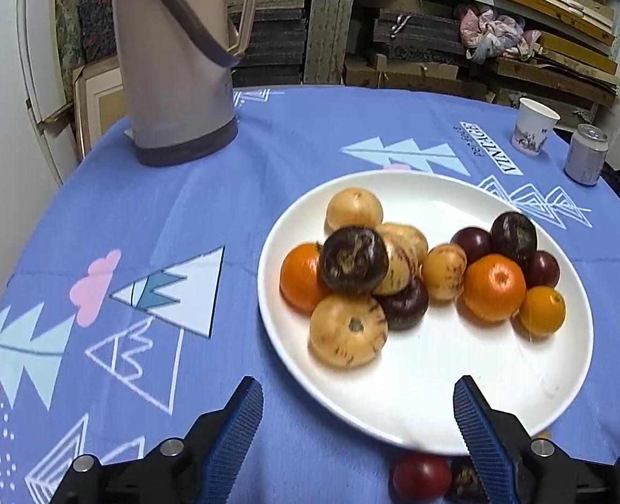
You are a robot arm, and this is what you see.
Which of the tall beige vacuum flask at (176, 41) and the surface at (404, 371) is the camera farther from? The tall beige vacuum flask at (176, 41)
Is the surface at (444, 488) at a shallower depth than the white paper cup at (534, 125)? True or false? True
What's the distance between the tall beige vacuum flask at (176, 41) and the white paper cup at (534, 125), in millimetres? 513 millimetres
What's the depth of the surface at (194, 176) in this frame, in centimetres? 38.6 centimetres
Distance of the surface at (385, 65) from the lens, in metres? 1.197 metres
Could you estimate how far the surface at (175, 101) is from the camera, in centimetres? 36.0 centimetres
